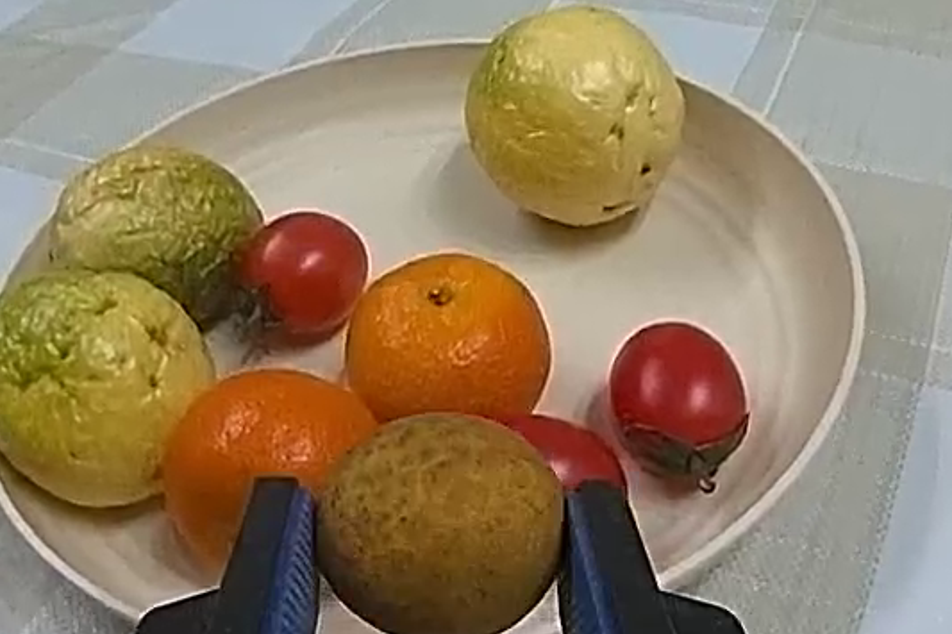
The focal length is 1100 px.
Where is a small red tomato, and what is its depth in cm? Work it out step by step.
Position in the image: (674, 381)
Edge pixels: (614, 357), (740, 439)
Apparent size = √((740 - 614)² + (439 - 357)²) = 150 px
Real size ≈ 3.0 cm
Depth = focal length · real size / apparent size = 1100 · 3.0 / 150 = 22.0 cm
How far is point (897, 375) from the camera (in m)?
0.234
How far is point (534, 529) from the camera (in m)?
0.118
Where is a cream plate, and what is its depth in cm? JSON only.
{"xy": [743, 243], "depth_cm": 26.6}
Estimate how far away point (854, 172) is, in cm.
29.5
